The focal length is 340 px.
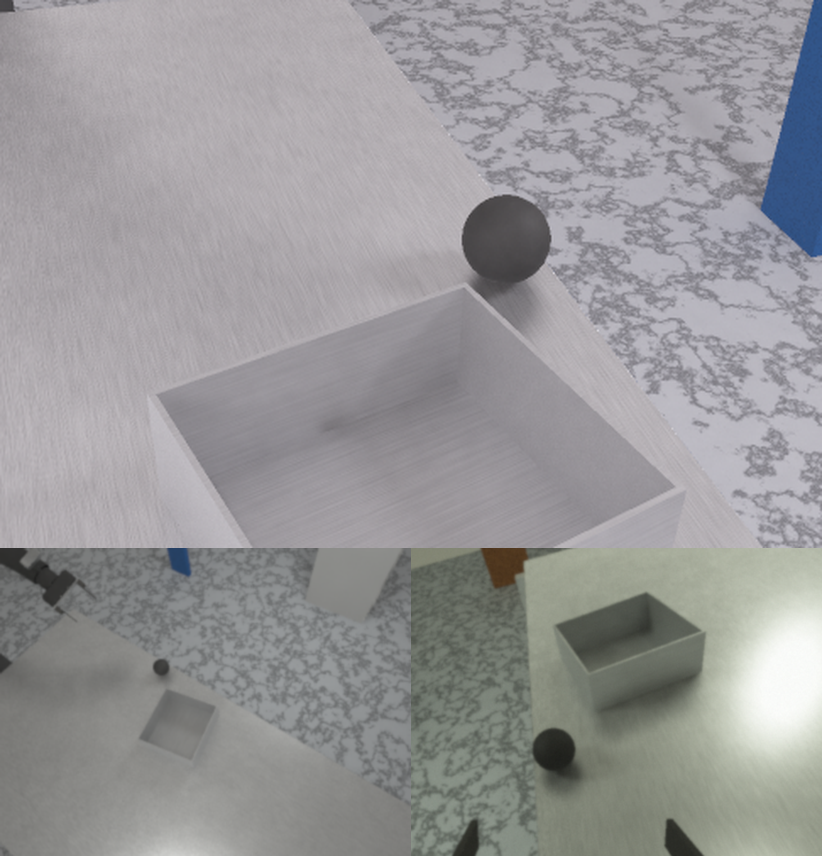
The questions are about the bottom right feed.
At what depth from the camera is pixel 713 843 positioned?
0.355 m

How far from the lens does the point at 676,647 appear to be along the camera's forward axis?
52.1cm

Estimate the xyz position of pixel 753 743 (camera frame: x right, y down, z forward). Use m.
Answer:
(0.164, 0.054, 0.453)

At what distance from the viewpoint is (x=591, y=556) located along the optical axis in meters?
1.038

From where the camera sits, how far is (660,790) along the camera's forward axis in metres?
0.408

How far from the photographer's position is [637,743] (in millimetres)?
470

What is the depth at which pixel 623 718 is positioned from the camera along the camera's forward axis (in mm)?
509

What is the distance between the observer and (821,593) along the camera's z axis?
2.319 feet

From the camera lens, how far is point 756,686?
53.3 centimetres

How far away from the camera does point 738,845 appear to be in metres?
0.353
